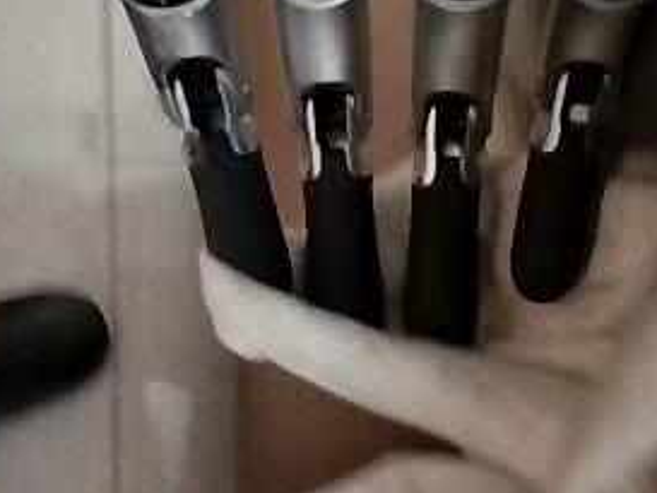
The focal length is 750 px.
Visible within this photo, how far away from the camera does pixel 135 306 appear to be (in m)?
0.530

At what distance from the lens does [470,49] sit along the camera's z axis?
0.139m

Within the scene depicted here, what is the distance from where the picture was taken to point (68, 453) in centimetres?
50.1

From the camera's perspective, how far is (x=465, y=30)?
0.136 meters

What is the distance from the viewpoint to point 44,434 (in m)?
0.506
